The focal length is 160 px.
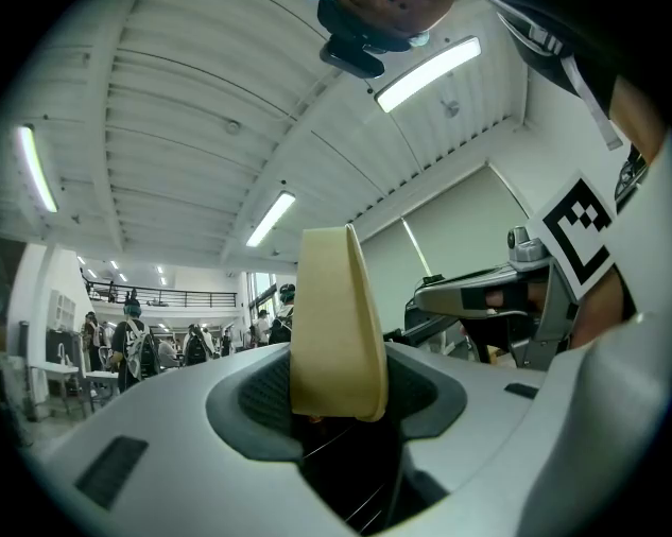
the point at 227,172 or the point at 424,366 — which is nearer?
the point at 424,366

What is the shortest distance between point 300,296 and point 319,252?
3.7cm

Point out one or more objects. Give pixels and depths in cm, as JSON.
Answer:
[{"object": "container", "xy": [333, 327], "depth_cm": 10.1}]

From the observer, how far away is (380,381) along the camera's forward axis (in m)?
0.081

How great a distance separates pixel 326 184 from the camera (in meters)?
2.183

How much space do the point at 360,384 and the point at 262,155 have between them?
6.930 feet

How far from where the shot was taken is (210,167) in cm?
132.8

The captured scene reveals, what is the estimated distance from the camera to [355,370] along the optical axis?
0.285 ft

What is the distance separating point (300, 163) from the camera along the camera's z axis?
69.39 inches

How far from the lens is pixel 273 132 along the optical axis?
1301 millimetres

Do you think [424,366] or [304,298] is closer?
[424,366]

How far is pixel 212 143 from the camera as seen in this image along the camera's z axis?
1.132m

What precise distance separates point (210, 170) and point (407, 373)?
2248 mm

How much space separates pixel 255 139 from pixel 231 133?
0.823 feet

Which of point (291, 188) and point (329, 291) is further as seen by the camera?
point (291, 188)

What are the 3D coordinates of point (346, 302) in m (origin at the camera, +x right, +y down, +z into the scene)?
(0.007, 0.023, 0.106)

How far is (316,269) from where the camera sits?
4.65 inches

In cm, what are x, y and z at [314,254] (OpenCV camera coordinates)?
(-1.6, -1.1, 12.4)
